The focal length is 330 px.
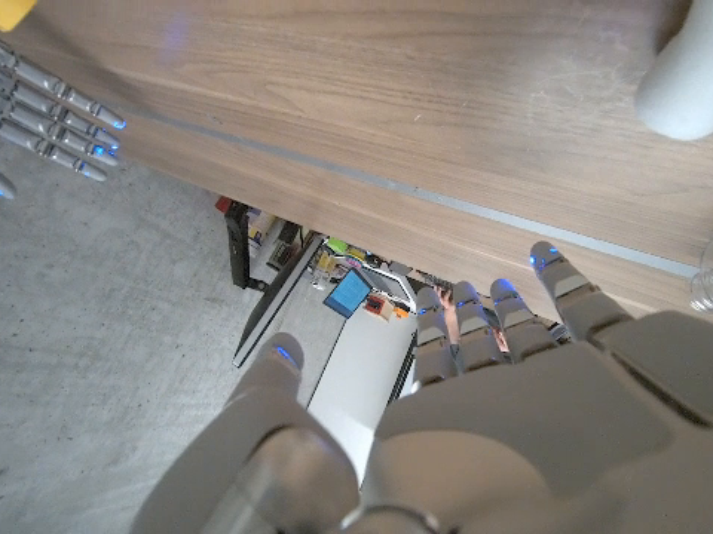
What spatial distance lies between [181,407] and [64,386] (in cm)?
46.4

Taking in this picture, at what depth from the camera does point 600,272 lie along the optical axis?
0.986ft

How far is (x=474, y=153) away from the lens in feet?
0.812

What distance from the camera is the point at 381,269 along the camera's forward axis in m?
1.450

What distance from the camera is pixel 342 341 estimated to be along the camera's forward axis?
252.8cm

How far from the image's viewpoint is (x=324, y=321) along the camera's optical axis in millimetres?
2252

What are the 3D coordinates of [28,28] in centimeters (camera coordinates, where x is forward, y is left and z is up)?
(48.0, 40.5, 27.3)

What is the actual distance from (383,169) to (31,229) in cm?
94.7

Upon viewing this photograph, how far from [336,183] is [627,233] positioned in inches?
12.34

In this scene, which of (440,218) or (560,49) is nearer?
(560,49)

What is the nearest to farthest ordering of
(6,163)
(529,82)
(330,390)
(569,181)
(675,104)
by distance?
(675,104), (529,82), (569,181), (6,163), (330,390)

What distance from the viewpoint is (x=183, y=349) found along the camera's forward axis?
134.5cm

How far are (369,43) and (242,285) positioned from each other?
1015 mm

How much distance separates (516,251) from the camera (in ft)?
1.139

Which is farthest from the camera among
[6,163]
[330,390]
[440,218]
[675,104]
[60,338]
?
[330,390]

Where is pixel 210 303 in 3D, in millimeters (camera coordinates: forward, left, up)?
(1386, 571, -137)

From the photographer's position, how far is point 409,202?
0.375 meters

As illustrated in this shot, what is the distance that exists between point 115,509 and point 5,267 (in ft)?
3.108

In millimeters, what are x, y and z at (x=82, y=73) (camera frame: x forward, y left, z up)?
(531, 383, 251)

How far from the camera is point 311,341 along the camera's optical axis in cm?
218.5

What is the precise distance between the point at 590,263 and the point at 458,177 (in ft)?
0.505

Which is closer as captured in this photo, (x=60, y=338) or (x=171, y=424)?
(x=60, y=338)

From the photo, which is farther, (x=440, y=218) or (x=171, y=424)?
(x=171, y=424)
